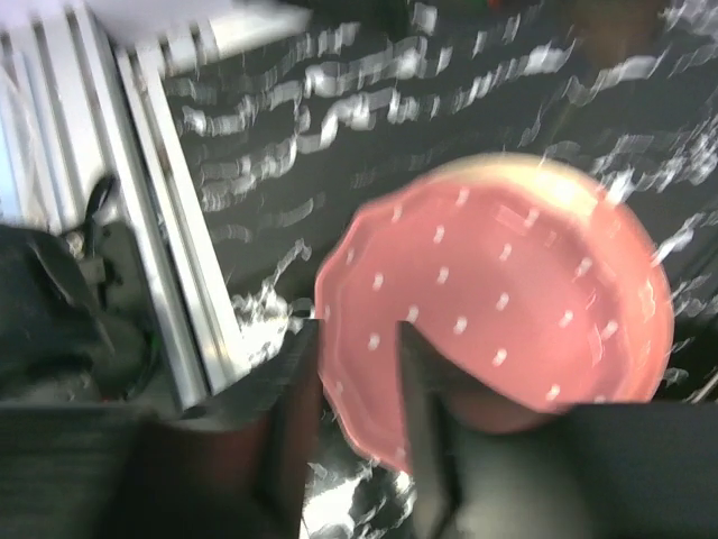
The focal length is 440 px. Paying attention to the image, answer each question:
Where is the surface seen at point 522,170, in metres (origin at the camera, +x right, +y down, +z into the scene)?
(0.113, -0.074, 0.311)

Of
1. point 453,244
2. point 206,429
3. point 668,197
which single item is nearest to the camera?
point 206,429

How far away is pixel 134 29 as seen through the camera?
15.57 inches

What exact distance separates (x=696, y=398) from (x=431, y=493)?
0.306 meters

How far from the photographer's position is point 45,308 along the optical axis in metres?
0.187

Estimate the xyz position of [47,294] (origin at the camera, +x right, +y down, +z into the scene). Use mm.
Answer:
(-139, 9, 191)

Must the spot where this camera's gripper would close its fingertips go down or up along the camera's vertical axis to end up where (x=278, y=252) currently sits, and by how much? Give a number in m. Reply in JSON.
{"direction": "up", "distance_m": 0.036}

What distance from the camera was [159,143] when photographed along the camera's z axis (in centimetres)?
35.4

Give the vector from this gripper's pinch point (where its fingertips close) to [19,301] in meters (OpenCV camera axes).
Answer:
(-0.141, -0.008, 0.031)

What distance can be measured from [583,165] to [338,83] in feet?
0.667

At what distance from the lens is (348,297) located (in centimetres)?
27.9

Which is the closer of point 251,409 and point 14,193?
point 251,409

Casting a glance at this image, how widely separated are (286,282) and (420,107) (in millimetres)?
174

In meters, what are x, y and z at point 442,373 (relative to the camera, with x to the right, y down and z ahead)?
(0.017, 0.022, 0.096)

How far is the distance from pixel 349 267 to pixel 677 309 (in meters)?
0.230

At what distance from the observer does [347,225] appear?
32.6cm

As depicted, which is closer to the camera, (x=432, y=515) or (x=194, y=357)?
(x=432, y=515)

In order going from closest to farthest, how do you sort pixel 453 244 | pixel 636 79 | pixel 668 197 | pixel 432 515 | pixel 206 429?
pixel 206 429
pixel 432 515
pixel 453 244
pixel 668 197
pixel 636 79

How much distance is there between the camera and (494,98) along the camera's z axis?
0.349 m

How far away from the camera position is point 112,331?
10.34 inches

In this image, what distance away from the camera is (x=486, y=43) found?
1.189 ft

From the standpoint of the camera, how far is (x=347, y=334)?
27.3cm

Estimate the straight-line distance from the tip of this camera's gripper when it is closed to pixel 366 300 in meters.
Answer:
0.133

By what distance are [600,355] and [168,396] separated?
11.38 inches

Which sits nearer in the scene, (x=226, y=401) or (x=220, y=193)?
(x=226, y=401)

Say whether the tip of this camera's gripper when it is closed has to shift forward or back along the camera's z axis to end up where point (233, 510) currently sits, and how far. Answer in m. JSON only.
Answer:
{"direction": "back", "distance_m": 0.094}

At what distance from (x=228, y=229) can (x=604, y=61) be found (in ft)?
1.083
